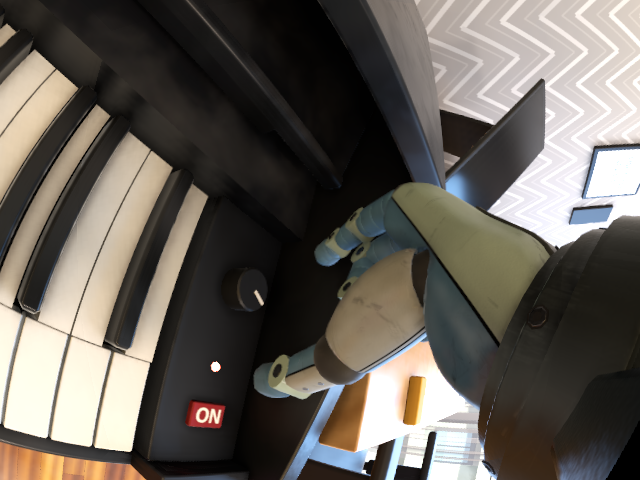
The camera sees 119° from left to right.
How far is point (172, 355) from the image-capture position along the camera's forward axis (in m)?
0.14

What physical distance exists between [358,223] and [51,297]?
145mm

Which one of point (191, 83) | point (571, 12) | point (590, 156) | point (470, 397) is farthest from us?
point (590, 156)

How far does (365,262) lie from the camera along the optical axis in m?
0.14

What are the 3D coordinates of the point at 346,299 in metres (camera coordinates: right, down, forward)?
(0.007, 0.017, 0.086)

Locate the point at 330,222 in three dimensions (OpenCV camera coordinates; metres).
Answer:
(0.007, -0.012, 0.220)

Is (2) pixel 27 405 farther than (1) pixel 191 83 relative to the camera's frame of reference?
No

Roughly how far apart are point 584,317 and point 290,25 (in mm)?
206

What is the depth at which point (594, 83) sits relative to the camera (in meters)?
0.32

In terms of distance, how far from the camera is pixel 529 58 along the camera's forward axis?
341 millimetres

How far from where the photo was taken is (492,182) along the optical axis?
31.7 centimetres

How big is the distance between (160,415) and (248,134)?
0.557 feet

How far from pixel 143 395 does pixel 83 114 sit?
14.6cm

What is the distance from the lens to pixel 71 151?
10.5 cm

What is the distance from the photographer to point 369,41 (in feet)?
0.36

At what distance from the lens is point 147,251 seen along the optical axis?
0.431 ft

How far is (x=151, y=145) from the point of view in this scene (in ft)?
0.49

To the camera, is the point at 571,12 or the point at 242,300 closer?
the point at 242,300

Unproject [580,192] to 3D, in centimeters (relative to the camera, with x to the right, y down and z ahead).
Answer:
(62.4, -11.4, 55.0)

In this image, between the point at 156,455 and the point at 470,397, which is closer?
the point at 470,397

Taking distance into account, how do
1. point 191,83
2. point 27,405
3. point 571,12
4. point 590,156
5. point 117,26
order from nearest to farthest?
point 27,405 → point 117,26 → point 191,83 → point 571,12 → point 590,156

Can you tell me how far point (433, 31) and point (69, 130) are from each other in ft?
1.50

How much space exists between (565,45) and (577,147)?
0.24 meters
